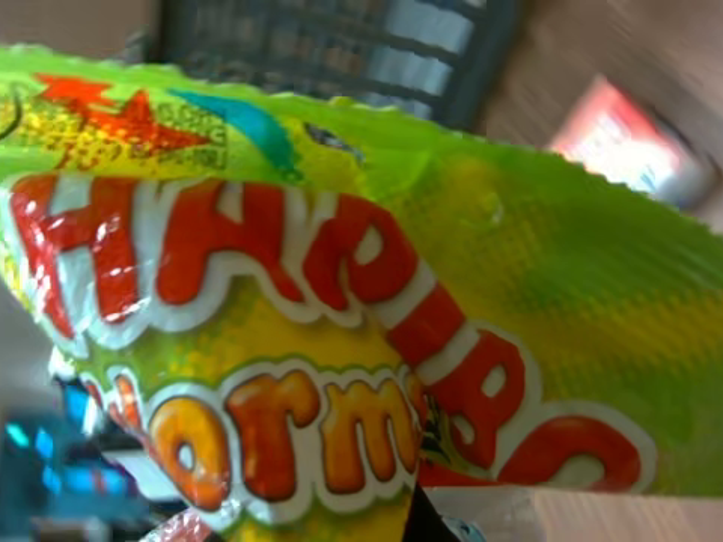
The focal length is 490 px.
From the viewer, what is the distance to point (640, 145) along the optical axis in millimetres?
248

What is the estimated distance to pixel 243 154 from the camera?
79mm

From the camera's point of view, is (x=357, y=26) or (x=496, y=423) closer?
(x=496, y=423)

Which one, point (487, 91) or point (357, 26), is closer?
point (357, 26)

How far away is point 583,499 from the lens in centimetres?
29.2

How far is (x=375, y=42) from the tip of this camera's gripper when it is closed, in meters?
0.346

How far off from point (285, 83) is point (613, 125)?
22.6 cm

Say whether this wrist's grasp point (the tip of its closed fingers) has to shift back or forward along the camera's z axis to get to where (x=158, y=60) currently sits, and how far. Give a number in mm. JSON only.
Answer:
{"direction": "forward", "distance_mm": 227}

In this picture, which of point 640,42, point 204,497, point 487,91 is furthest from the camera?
point 487,91

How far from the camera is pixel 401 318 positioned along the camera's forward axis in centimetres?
8.1

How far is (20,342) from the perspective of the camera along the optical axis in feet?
8.585

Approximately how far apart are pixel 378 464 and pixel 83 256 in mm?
50

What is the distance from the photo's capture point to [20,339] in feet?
8.587

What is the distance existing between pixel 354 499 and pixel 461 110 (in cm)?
43.1

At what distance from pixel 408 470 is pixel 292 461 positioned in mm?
17

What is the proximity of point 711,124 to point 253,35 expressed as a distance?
278 millimetres

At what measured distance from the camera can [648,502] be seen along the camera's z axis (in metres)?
0.256

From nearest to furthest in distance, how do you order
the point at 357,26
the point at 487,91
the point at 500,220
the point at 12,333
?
the point at 500,220, the point at 357,26, the point at 487,91, the point at 12,333

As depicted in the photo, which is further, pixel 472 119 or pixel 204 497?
pixel 472 119

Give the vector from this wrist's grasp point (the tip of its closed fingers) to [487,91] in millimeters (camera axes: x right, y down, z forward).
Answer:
(114, -192, 335)

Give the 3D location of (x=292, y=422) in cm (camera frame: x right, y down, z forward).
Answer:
(-0.9, 2.0, 6.3)

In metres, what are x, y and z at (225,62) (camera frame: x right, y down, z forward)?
(-0.097, -0.147, 0.339)

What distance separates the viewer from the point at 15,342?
260.8cm

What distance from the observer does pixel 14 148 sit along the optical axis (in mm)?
71

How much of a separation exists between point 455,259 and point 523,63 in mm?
363

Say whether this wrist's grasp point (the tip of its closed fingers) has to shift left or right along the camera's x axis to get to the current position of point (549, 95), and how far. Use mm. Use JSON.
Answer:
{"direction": "right", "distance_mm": 140}

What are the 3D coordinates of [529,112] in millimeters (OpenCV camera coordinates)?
(127, -121, 376)
